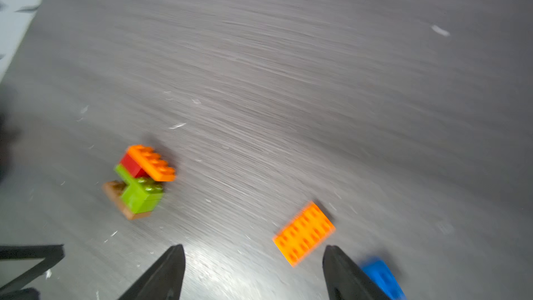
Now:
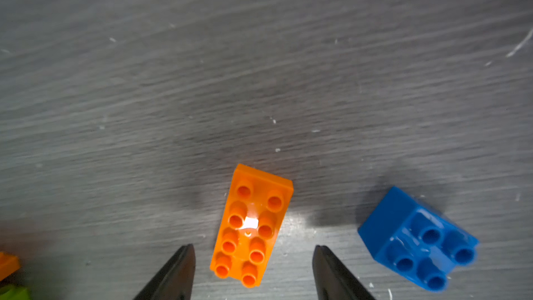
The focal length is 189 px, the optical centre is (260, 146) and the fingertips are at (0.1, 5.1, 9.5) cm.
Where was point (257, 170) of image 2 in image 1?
[320, 211]
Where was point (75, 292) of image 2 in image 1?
[187, 211]
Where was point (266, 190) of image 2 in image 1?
[320, 221]
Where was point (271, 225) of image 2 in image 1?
[316, 238]
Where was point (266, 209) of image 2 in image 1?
[319, 228]
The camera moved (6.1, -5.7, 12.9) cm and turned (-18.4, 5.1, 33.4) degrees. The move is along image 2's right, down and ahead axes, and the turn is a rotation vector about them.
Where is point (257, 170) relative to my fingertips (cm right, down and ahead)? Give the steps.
In image 1: (320, 211)
Lens distortion: small, but non-square pixels can throw off triangulation
Depth: about 10.3 cm
Right of the camera = (x - centre x) * depth / focal length = (257 - 260) * 10.3 / 189 = -0.2 cm
Down from the camera = (y - centre y) * depth / focal length = (170 - 146) * 10.3 / 189 = 1.3 cm
Offset = (right, down, depth) - fingertips = (-0.2, 1.3, 10.3) - (0.1, 5.1, 9.5) = (-0.3, -3.8, 0.8) cm
Is that point where the fingertips would close? no
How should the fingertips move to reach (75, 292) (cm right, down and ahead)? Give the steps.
In image 1: (187, 211)
Lens distortion: small
With the camera's turn undone = (187, 211) rotated by (18.4, -5.1, -33.4) degrees = (204, 184)
Parallax in x = 204 - 75 = 129 px
Pixels from centre = 204 - 260 = -56 px
Depth = (focal length * move right - pixels from centre * move ahead) / parallax = (189 * 6.1 - (-56) * 12.9) / 129 = (1152.9 - (-722.4)) / 129 = 1875.3 / 129 = 14.5 cm
Right of the camera: about -14.2 cm
Down from the camera: about 10.5 cm
Offset = (right, down, depth) - fingertips = (-14.2, 10.5, 14.5) - (0.1, 5.1, 9.5) = (-14.3, 5.4, 5.0) cm
Is that point where the fingertips would close? no
